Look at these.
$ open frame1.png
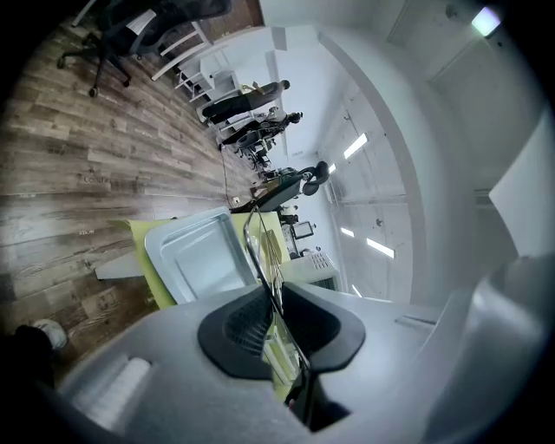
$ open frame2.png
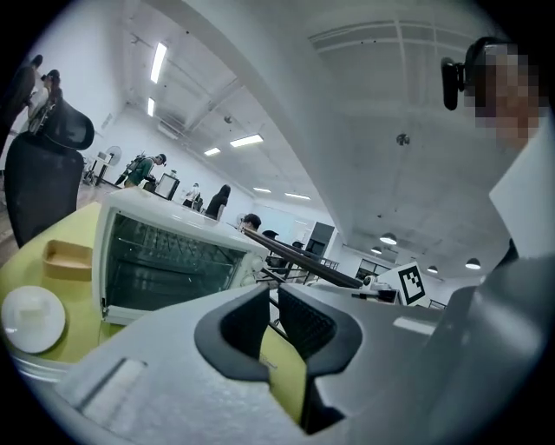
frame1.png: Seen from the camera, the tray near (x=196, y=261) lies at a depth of 198 mm.
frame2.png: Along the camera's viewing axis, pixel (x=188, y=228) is 240 mm out.
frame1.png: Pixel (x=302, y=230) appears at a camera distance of 3140 mm.
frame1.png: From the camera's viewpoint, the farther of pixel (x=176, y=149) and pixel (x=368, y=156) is pixel (x=368, y=156).
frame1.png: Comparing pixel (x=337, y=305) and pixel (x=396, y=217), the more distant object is pixel (x=396, y=217).
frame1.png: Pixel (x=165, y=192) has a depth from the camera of 923 mm.
